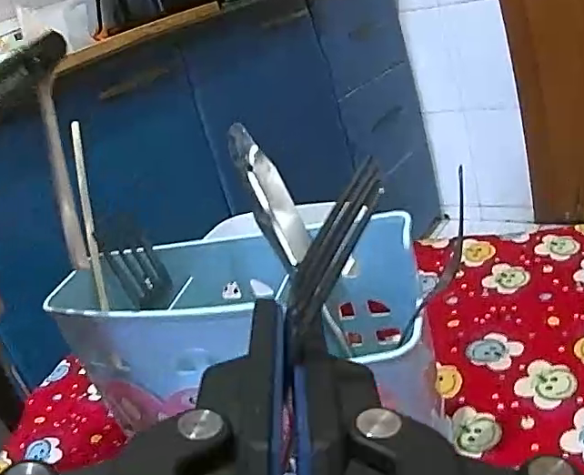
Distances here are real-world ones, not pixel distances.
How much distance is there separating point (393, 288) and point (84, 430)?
0.274 metres

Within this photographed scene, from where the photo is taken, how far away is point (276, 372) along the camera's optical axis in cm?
9.8

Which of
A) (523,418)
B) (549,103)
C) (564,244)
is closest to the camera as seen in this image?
(523,418)

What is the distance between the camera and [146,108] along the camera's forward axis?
836 mm

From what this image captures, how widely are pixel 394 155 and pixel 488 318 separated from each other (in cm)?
108.9

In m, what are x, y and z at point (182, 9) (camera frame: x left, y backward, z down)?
(0.225, -1.057, -0.463)

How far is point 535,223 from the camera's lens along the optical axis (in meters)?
1.514

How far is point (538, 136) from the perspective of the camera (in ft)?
4.435

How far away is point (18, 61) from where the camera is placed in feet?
0.670

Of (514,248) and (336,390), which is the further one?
(514,248)

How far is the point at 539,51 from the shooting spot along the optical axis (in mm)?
1230

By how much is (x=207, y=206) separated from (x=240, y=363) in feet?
2.849

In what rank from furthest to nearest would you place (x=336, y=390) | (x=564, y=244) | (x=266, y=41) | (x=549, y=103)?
(x=549, y=103)
(x=266, y=41)
(x=564, y=244)
(x=336, y=390)

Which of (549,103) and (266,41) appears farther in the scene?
(549,103)

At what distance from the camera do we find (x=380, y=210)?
4.554 feet

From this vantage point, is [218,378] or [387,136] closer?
[218,378]

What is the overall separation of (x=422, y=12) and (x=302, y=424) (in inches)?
58.84

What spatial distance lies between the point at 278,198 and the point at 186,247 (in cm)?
6.4

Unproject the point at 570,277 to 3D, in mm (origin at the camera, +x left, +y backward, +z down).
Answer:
(-215, -394, 36)

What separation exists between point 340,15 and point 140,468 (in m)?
1.264

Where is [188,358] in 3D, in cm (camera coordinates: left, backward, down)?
(4.8, -25.5, 5.7)

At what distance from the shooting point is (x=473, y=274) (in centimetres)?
44.4

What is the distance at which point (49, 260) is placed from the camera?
0.729 metres
